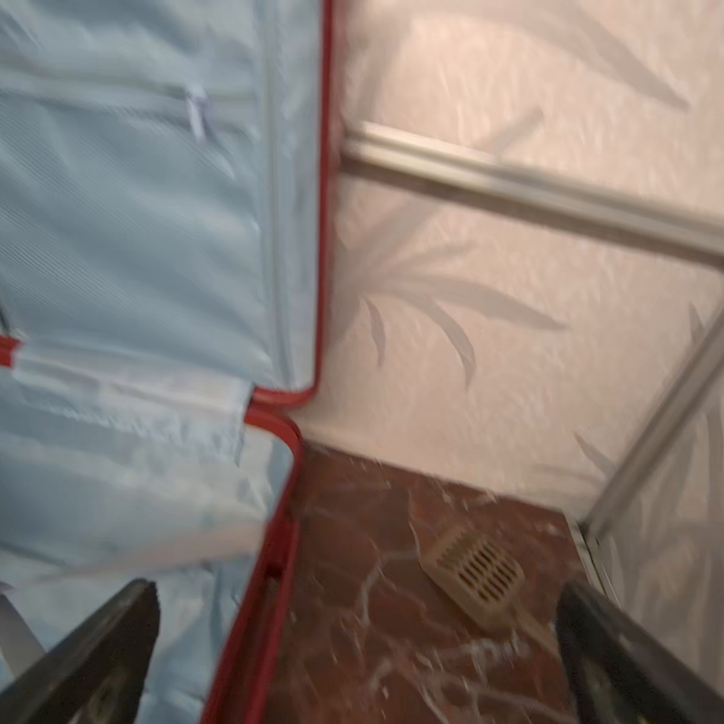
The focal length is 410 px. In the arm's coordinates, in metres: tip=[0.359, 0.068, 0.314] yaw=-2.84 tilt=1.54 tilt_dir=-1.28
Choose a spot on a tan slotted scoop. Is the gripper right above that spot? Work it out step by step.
Tan slotted scoop: at (476, 573)
Going straight down, the gripper lands: below the image
Error right in the image: about 0.186 m
Error up in the image: about 0.233 m
Image right, in the arm's axes = (cos(yaw), sin(yaw)) = (cos(-2.84), sin(-2.84)) = (-0.955, -0.297)
Image up, in the arm's axes = (-sin(yaw), cos(yaw)) = (0.297, -0.955)
Move = error right * image right + error up * image up = 0.186 * (-0.955, -0.297) + 0.233 * (0.297, -0.955) = (-0.108, -0.278) m
New position = tip + move = (0.359, 0.068) + (-0.108, -0.278) = (0.251, -0.210) m
Distance to move = sqrt((-0.108)^2 + (-0.278)^2) = 0.298 m
Lined up (within 0.02 m)? 0.298 >= 0.02, so no
